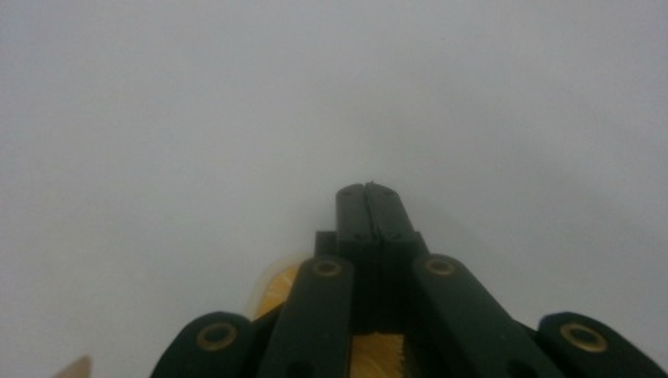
A string stretched from the point at <629, 51> to the point at <619, 251> would measure 9.0 centimeters.
Along the camera's viewing axis, the point at <539, 115> is 13.5 centimeters out.
Between the point at <539, 115> and the point at <139, 147>, the distance is 16.0 centimeters.
The point at <405, 186> is at a depth of 12.7 centimeters.
As the crow flies, the point at <405, 186> to the point at <301, 136> is 4.5 centimeters.
Relative to the camera, the point at <619, 251> sits at a depth of 11.6 centimeters.
In this image, the depth of the point at <139, 147> is roughly 13.6 centimeters.
